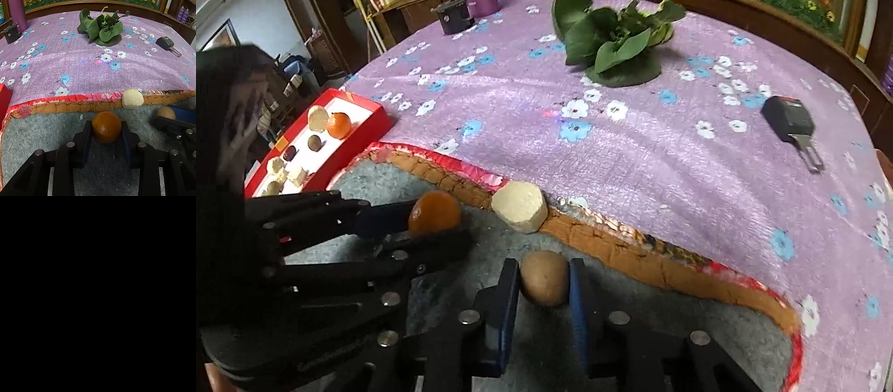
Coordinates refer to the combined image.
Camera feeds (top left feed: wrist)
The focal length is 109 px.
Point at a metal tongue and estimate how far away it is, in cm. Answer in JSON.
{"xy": [175, 51], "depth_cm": 26.5}
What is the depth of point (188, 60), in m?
0.261
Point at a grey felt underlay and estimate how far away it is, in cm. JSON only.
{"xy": [51, 132], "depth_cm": 11.4}
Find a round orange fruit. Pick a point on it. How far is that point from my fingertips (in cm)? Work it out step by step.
Where the fingertips would meet: pixel (106, 124), depth ~ 13.1 cm
Round orange fruit: pixel (106, 126), depth ~ 9.9 cm
Ahead = object depth - fingertip depth = 9.9 - 13.1 = -3.2 cm
Right of the fingertips ~ 0.1 cm
Down from the fingertips ~ -0.6 cm
Distance = sqrt(ahead**2 + right**2 + down**2) = sqrt((-3.2)**2 + 0.1**2 + (-0.6)**2) = 3.3 cm
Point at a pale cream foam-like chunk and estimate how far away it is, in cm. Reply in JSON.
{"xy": [132, 99], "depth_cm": 13.2}
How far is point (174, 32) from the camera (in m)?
0.382
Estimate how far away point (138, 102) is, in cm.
13.1
